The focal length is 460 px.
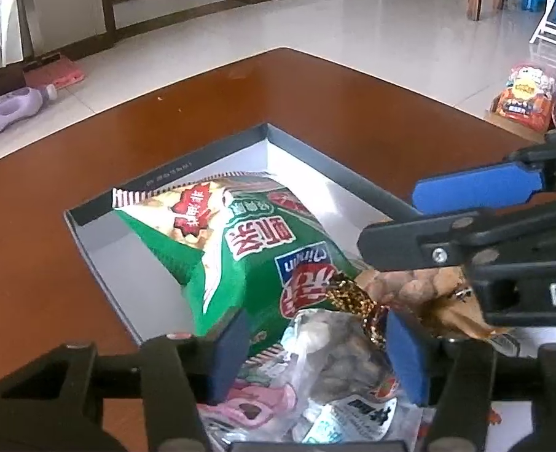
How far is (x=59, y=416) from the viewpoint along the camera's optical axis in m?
0.067

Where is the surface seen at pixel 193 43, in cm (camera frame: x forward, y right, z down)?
(209.6, -42.5, -88.9)

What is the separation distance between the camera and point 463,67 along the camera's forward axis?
1.881 m

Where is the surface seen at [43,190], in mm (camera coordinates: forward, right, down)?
(372, -212, -29)

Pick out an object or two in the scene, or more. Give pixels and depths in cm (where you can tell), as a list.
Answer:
- green shrimp-chip bag [238,252]: 20.1 cm
- shallow grey box [177,169]: 32.2 cm
- clear snack packet [336,369]

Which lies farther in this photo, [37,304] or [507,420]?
[37,304]

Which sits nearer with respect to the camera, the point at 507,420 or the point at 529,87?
the point at 507,420

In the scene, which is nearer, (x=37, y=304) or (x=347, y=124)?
(x=37, y=304)

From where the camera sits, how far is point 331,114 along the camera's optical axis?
0.457m

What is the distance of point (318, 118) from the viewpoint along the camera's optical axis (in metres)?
0.451

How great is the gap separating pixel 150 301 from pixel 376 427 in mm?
170

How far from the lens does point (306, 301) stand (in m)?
0.209

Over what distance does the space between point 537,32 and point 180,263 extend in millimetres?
2796

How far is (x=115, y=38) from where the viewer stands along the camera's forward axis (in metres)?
2.160

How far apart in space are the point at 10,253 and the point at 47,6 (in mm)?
2025

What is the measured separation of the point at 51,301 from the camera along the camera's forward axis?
0.911ft

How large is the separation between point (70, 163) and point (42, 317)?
7.28 inches

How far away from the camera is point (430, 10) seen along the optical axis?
263.7 centimetres
